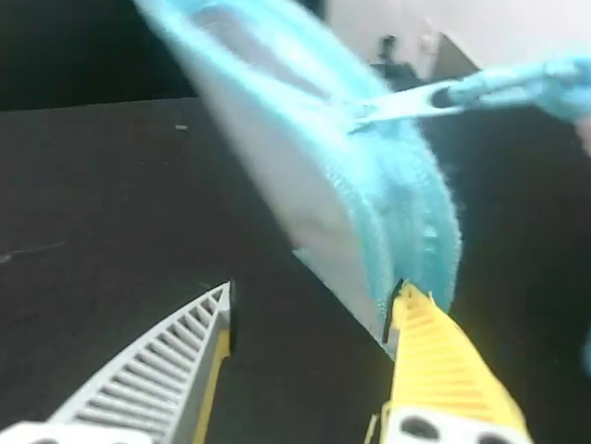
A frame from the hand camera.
### Tell me whether point (578,301) is closer to the camera than point (468,210). Return a boolean.
true

### What is the depth value of point (290,342) (metres)? Roughly is fine.
0.29

### What's the depth to point (146,272) (metres)? Roughly is fine.
0.32

